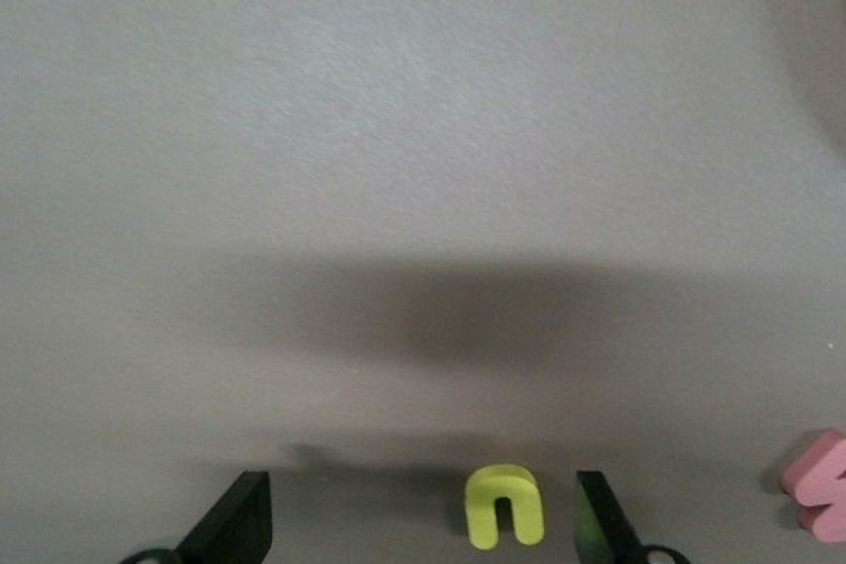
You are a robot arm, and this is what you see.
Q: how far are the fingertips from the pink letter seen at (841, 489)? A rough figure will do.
Estimated at 0.13 m.
